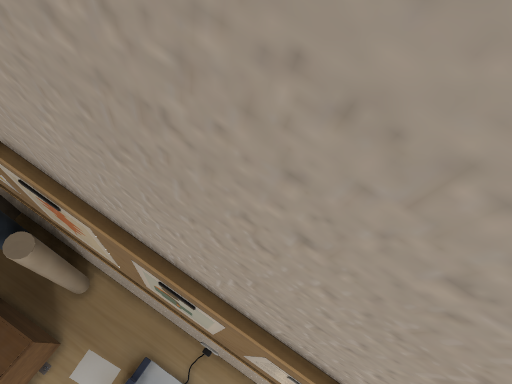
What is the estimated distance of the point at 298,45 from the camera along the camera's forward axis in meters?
0.086

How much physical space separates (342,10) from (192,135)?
0.091 m

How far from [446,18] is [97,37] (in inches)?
4.72

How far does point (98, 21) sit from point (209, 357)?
1660 millimetres

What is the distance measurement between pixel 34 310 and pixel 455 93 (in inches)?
72.22

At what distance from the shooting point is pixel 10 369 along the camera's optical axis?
1.187 metres

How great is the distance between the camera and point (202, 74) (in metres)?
0.116

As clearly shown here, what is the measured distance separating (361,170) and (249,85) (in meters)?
0.042

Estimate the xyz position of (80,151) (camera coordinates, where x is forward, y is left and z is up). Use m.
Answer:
(0.272, 0.133, 0.031)

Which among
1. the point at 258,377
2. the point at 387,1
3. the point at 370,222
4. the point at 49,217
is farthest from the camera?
the point at 258,377

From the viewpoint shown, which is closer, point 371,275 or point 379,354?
point 371,275

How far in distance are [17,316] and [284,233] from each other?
163.4 cm

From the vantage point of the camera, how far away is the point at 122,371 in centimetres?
149.9

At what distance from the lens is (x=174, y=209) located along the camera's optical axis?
249 millimetres

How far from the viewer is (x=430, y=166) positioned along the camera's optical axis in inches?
3.61

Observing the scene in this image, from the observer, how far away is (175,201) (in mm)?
234

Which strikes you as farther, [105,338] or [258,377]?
[105,338]

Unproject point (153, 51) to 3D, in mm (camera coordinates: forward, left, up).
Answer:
(121, 35, 47)

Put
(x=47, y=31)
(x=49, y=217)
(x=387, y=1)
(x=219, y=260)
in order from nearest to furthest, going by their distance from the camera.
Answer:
(x=387, y=1)
(x=47, y=31)
(x=219, y=260)
(x=49, y=217)

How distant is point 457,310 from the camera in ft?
0.456

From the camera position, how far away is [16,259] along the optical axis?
99.3 centimetres

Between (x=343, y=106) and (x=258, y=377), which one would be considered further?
(x=258, y=377)

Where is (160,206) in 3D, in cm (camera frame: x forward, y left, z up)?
(26.4, 7.0, -1.1)
